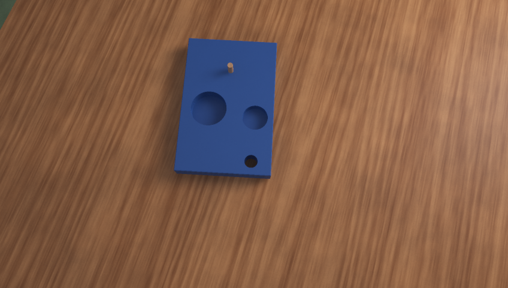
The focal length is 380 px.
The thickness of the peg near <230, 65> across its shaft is 0.5 cm.
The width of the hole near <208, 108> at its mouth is 3.5 cm.
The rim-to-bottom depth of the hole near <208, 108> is 1.2 cm.
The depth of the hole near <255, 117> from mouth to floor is 0.8 cm.
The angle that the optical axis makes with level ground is 75°.
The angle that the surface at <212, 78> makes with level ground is 0°.
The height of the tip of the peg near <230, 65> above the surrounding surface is 1.2 cm.
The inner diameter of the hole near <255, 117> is 2.5 cm.
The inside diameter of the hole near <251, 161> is 1.2 cm.
